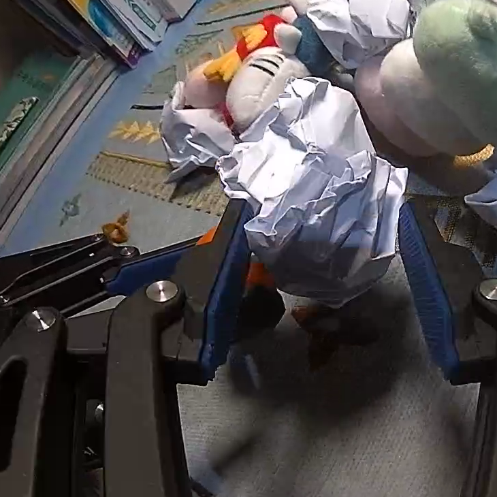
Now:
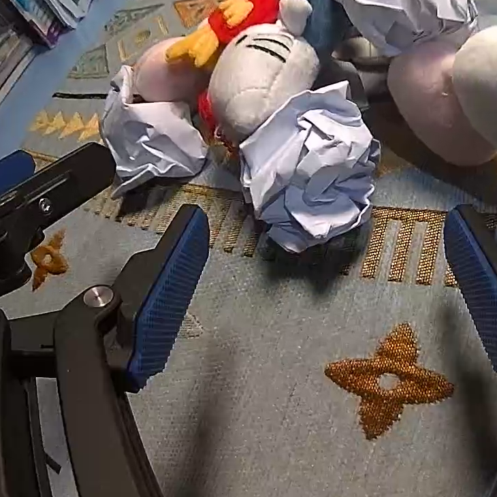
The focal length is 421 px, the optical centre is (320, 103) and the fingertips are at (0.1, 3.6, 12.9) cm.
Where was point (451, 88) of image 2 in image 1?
[386, 91]
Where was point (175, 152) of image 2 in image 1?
[212, 147]
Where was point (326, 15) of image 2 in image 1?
[314, 38]
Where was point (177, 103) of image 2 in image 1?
[215, 109]
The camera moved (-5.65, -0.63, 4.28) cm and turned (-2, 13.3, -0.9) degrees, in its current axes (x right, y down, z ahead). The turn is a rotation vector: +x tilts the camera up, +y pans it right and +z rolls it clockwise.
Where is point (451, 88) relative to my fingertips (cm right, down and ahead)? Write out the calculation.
Same point in image 1: (386, 91)
Lens distortion: small
Corrected for the turn = (386, 91) rotated by (2, -13.3, 0.9) degrees = (288, 77)
Parallax in x = 288 - 451 = -163 px
Pixels from centre = 288 - 320 = -32 px
Depth = (focal length * move right - pixels from centre * move ahead) / parallax = (421 * (-5.65) - (-32) * 4.28) / (-163) = (-2378.65 - (-136.96)) / (-163) = -2241.69 / (-163) = 13.8 cm
Right of the camera = (x - centre x) * depth / focal length = (451 - 320) * 13.8 / 421 = 4.3 cm
Down from the camera = (y - centre y) * depth / focal length = (88 - 103) * 13.8 / 421 = -0.5 cm
Offset = (right, down, depth) - fingertips = (4.3, -0.5, 13.8) - (0.1, 3.6, 12.9) = (4.2, -4.1, 0.9) cm
Between the fingers? no
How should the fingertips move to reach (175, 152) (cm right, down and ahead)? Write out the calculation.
Same point in image 1: (212, 147)
Lens distortion: small
Corrected for the turn = (212, 147) rotated by (2, -13.3, 0.9) degrees = (99, 133)
Parallax in x = 99 - 175 = -76 px
Pixels from centre = 99 - 320 = -221 px
Depth = (focal length * move right - pixels from centre * move ahead) / parallax = (421 * (-5.65) - (-221) * 4.28) / (-76) = (-2378.65 - (-945.88)) / (-76) = -1432.77 / (-76) = 18.9 cm
Right of the camera ~ -6.8 cm
Down from the camera ~ 2.3 cm
Offset = (right, down, depth) - fingertips = (-6.8, 2.3, 18.9) - (0.1, 3.6, 12.9) = (-6.9, -1.3, 6.0) cm
Between the fingers? no
